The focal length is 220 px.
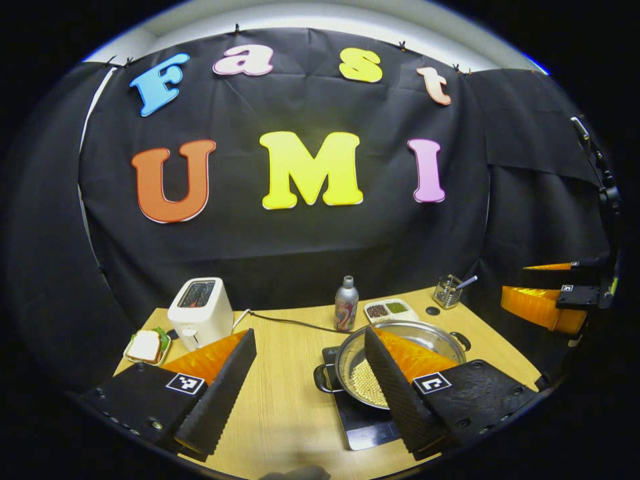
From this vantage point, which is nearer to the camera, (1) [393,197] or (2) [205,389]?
(2) [205,389]

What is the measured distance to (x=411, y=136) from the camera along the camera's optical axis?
66.5cm

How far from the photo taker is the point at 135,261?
0.561 meters

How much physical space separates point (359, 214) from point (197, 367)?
2.234 ft

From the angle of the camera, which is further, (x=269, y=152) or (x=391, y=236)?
(x=391, y=236)

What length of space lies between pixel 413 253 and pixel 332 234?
1.167 feet

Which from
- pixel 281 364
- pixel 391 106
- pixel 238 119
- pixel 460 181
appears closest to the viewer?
pixel 281 364

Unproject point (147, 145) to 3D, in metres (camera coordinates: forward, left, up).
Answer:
(0.469, 0.571, 0.367)

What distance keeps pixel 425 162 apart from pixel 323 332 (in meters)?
0.751

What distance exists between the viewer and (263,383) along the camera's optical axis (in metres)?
0.360

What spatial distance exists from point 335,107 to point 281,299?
2.555 feet

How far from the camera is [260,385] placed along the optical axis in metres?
0.355

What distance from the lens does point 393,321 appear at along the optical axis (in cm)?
42.4

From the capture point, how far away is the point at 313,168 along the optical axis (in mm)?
635

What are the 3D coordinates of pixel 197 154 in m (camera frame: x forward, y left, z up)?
(0.532, 0.374, 0.303)

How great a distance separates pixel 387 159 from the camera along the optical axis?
678mm

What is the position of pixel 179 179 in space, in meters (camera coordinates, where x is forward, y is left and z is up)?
(0.541, 0.438, 0.221)

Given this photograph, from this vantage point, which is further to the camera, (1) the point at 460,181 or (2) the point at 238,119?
(1) the point at 460,181

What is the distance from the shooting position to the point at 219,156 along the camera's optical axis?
554 mm

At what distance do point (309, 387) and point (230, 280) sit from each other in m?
0.466

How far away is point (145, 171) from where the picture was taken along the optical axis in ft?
1.624

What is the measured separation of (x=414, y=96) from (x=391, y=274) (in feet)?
2.750

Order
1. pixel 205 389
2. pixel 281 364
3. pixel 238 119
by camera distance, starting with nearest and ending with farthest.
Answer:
pixel 205 389
pixel 281 364
pixel 238 119
